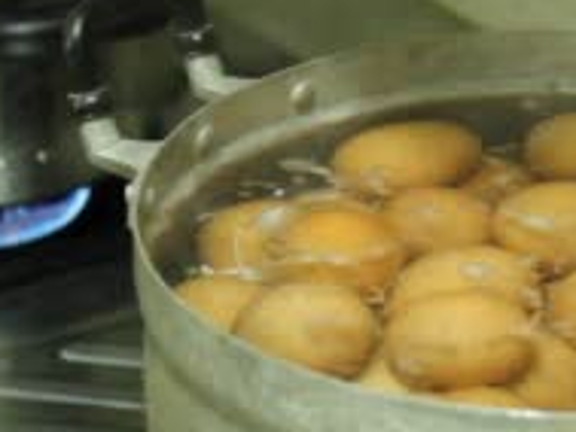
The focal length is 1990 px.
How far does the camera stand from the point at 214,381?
27.2 inches

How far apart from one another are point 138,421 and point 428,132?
30 centimetres

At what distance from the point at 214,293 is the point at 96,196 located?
523mm

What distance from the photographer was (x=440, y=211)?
823mm

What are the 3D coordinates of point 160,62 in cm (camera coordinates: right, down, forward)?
(-8, -9, 119)

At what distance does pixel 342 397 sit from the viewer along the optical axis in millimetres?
641

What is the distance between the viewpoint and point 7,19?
1.06 m

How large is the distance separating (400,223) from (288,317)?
4.1 inches

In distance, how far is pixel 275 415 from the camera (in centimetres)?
67

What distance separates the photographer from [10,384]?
1123 millimetres

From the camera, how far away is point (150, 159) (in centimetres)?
79

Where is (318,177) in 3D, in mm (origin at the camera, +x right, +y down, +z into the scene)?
(13, -16, 859)

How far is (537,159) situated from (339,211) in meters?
0.11

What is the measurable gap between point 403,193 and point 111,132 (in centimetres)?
13

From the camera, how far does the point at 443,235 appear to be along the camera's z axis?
81 centimetres

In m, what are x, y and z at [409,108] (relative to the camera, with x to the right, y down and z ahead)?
(0.06, -0.05, 0.90)

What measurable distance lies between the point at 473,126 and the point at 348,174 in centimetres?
7

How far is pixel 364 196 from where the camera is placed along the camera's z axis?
0.85 meters
